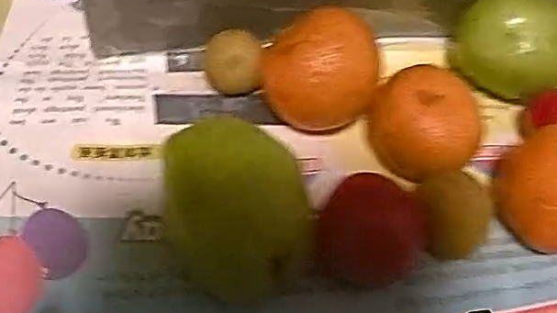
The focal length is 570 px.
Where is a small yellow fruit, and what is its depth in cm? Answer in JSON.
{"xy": [235, 56], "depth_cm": 19.5}
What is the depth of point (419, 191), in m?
0.161
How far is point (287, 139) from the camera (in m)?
0.195
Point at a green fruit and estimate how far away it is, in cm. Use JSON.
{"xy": [239, 217], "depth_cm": 13.9}
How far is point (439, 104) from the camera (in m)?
0.166
